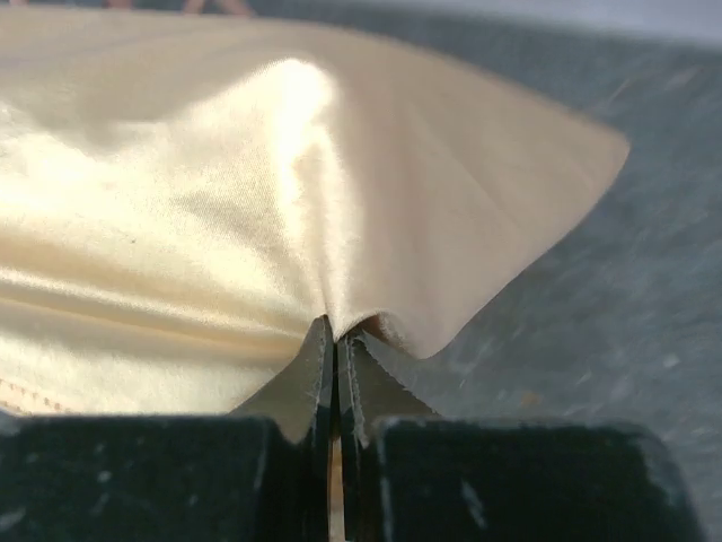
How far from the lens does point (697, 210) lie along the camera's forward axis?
1.592 feet

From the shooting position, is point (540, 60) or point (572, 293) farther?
point (540, 60)

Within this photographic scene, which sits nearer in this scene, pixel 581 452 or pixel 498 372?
pixel 581 452

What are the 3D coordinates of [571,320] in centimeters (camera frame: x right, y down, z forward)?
(18.8, 4.4, 44.4)

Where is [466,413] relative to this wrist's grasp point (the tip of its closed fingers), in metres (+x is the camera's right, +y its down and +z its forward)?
(0.096, 0.103, 0.263)

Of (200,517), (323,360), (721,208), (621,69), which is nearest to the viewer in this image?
(200,517)

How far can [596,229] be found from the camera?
48.0cm

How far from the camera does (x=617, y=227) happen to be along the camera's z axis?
480 millimetres

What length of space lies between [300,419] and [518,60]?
60.3 centimetres

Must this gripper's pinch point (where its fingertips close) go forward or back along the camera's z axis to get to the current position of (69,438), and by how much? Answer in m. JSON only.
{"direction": "back", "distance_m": 0.117}

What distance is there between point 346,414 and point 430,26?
62.9 cm

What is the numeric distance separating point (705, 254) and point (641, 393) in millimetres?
155

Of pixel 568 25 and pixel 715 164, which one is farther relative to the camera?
pixel 568 25

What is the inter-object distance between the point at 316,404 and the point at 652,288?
0.461 m

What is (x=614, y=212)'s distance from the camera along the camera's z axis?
48.6 cm

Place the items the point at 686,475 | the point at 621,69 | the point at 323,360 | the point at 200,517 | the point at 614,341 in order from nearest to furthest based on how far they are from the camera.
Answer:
the point at 200,517
the point at 323,360
the point at 686,475
the point at 614,341
the point at 621,69

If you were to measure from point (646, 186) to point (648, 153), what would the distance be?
0.141ft

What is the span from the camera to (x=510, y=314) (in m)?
0.447

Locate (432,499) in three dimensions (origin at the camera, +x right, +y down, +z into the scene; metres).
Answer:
(0.005, 0.014, 0.031)

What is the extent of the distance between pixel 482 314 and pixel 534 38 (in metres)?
0.363

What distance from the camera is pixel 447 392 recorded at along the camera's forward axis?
0.420m

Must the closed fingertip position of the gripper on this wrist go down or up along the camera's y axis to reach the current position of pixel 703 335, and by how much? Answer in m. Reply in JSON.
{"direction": "down", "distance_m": 0.039}

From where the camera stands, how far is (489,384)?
422 millimetres

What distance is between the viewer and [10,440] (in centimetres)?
3.2

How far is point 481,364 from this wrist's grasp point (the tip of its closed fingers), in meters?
0.309

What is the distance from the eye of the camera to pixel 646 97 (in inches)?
21.54

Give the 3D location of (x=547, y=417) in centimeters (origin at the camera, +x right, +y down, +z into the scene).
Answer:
(15.5, 12.2, 41.0)
